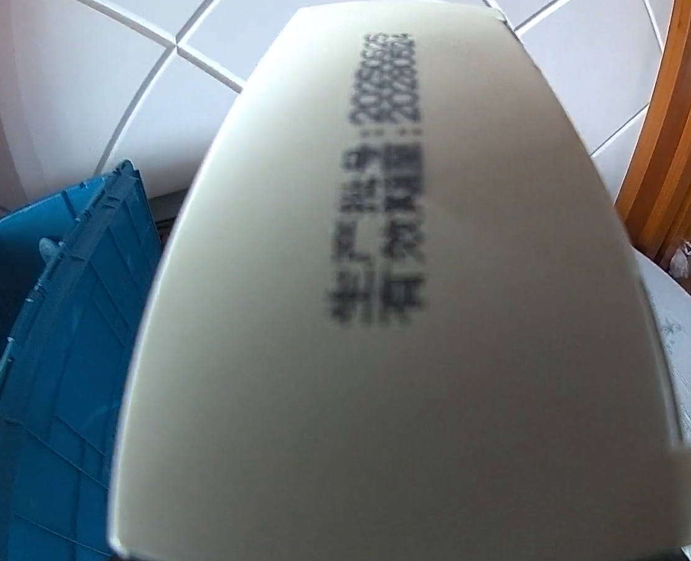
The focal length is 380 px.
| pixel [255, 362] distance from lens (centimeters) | 5.3 |
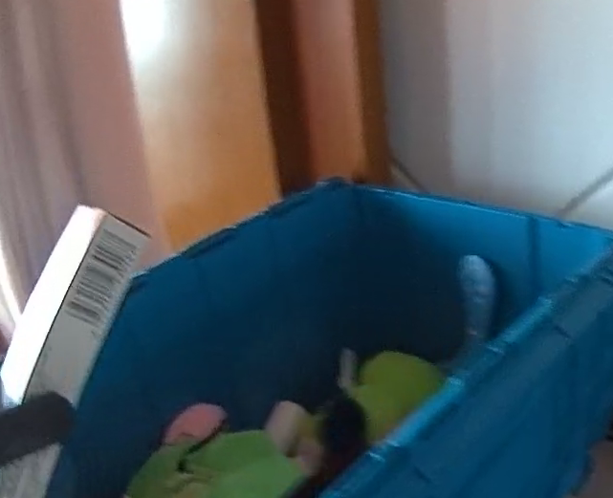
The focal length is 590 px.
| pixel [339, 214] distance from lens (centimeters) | 75.8 |
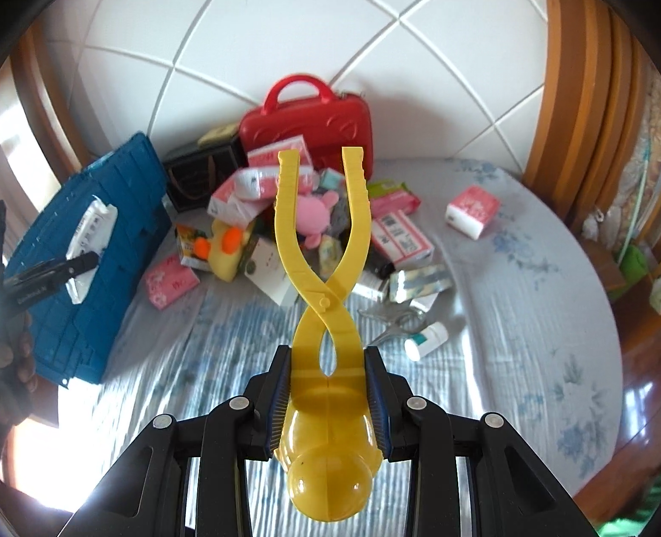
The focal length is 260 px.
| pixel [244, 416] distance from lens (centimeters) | 6.7 |
